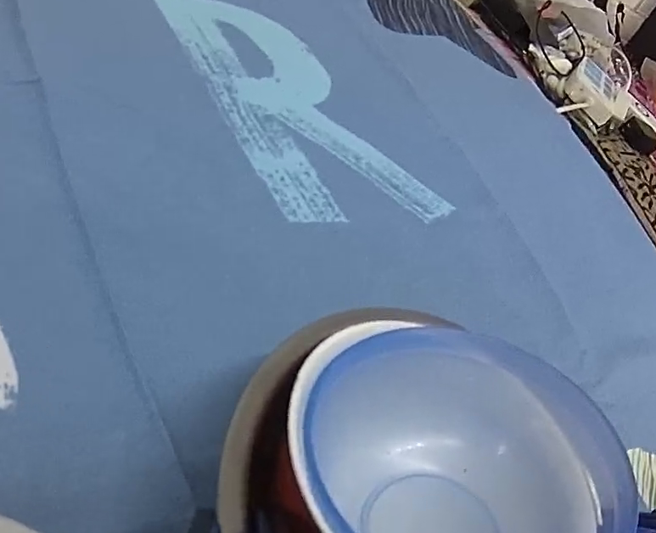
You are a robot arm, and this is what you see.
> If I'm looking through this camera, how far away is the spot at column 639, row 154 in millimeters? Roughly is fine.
919 millimeters.
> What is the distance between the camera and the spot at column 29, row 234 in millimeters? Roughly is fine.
220 millimeters.
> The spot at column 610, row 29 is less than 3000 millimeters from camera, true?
Yes.
